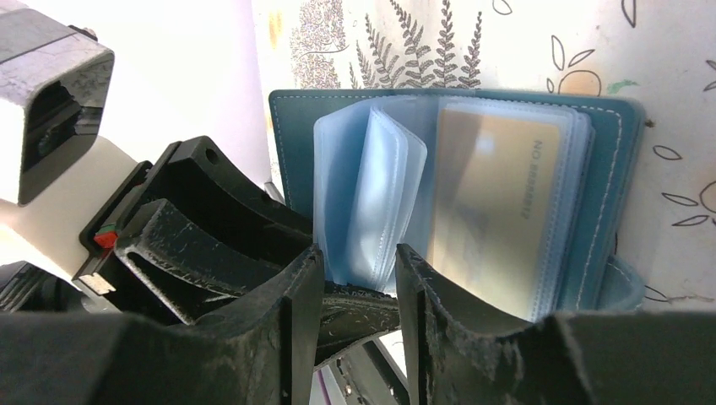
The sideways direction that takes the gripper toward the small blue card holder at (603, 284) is right.
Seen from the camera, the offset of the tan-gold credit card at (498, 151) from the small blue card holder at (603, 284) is 22 millimeters to the left, 42 millimeters up and 22 millimeters forward.
